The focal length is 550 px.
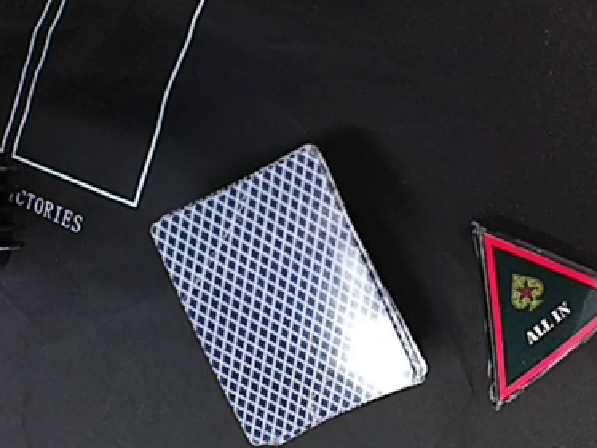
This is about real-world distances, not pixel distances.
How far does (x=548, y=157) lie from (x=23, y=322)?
9.13 inches

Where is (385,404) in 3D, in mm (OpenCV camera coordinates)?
(33, 68, 196)

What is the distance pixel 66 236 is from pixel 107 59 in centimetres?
7.8

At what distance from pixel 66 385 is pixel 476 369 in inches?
6.86

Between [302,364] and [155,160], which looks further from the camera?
[155,160]

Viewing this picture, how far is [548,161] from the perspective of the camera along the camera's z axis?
0.182 m

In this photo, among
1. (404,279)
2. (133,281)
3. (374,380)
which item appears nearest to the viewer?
(374,380)

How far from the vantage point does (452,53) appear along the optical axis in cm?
18.7

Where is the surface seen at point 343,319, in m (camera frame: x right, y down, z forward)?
(0.015, 0.031, 0.173)

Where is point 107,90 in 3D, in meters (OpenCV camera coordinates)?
(-0.080, -0.056, 0.214)

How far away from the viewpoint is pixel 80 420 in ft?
0.730

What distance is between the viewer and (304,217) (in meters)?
0.174

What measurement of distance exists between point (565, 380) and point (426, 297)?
6.4 cm

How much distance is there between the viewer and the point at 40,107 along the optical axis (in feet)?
0.723

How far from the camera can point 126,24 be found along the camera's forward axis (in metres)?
0.211

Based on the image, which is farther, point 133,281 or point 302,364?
point 133,281

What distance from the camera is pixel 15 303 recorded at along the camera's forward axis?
22.7cm

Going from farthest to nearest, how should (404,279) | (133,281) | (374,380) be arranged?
(133,281) > (404,279) > (374,380)

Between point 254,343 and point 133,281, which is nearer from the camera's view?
point 254,343

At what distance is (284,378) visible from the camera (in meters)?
0.175

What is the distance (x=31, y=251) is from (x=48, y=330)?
37 mm

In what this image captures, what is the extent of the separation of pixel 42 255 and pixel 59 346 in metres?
0.041

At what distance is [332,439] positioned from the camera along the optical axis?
0.200 meters
